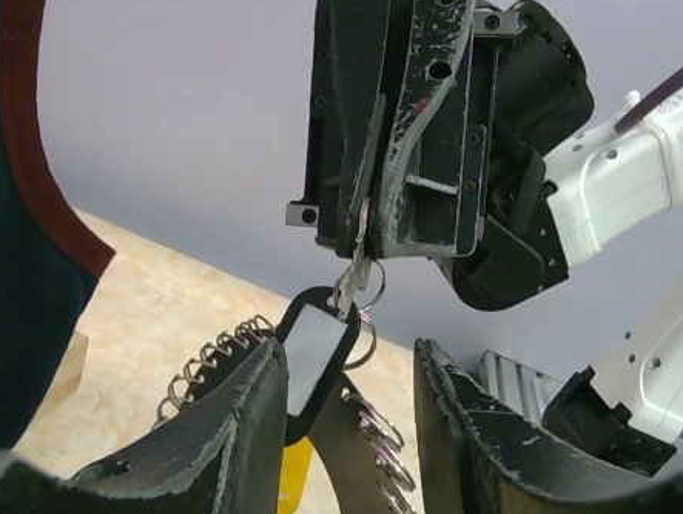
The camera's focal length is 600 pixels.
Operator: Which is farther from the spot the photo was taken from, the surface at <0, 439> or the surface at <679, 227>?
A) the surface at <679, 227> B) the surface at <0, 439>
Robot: A)
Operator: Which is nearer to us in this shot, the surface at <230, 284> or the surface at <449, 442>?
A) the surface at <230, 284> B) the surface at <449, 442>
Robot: B)
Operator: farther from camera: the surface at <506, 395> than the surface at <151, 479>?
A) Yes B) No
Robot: A)
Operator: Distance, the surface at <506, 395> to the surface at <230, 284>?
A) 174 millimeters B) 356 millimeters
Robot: B)
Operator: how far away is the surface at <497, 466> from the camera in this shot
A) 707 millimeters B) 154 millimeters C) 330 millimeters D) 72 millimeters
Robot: D)
